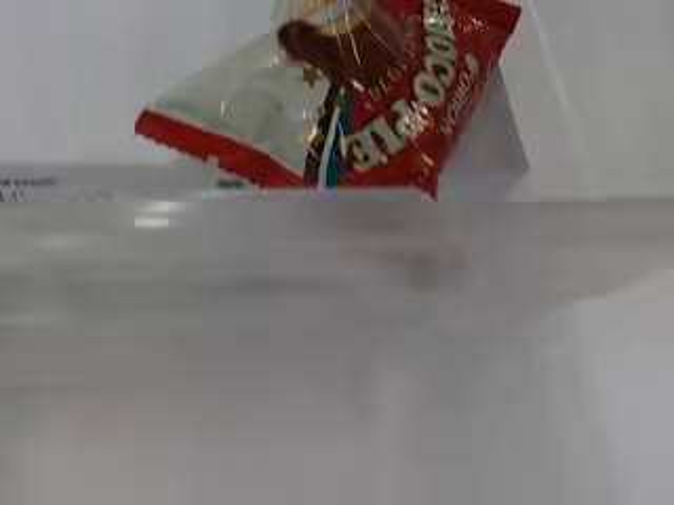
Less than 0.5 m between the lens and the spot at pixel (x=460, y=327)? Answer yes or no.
Yes.
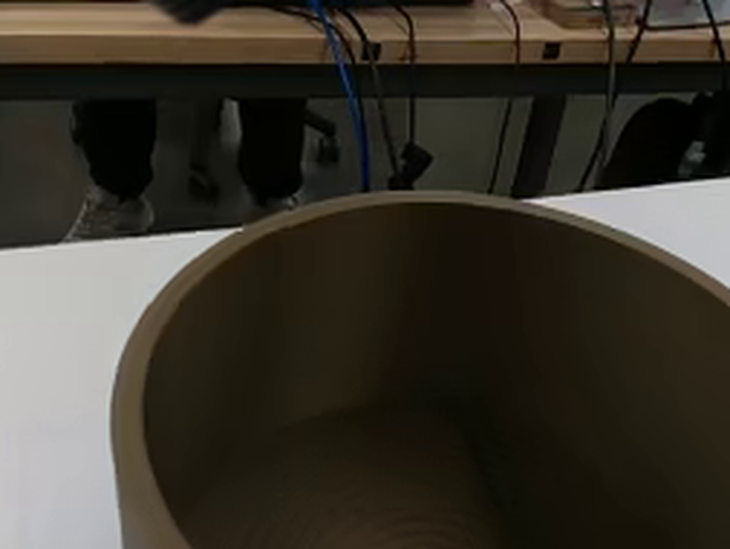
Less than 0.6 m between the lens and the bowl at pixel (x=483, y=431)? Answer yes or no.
Yes.
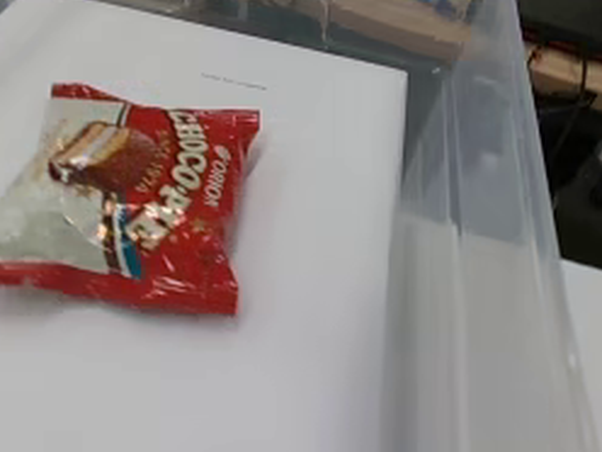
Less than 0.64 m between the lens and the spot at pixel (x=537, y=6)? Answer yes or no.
No.
